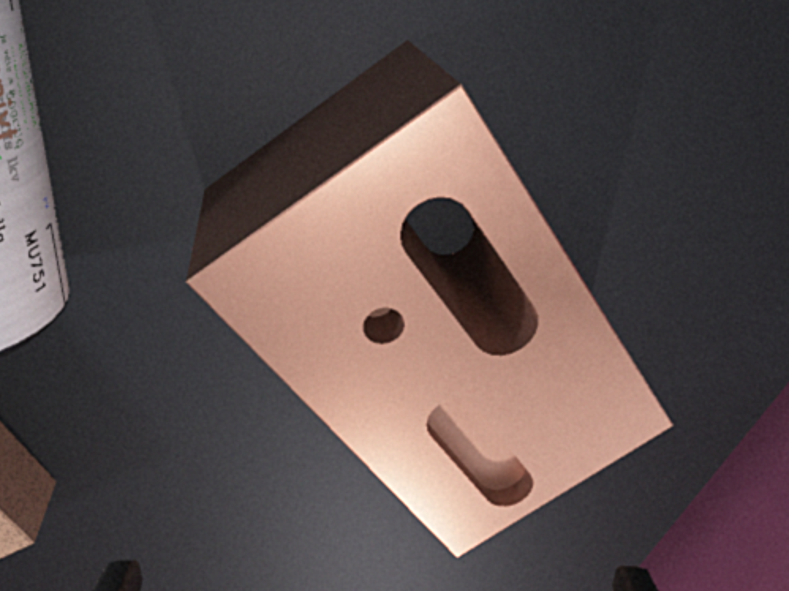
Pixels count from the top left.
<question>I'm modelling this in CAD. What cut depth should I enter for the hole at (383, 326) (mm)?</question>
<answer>16</answer>
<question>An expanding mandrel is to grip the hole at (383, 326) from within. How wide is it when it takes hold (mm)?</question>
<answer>12</answer>
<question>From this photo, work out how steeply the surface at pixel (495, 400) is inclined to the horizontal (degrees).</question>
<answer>0</answer>
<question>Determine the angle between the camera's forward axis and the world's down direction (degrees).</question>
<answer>30</answer>
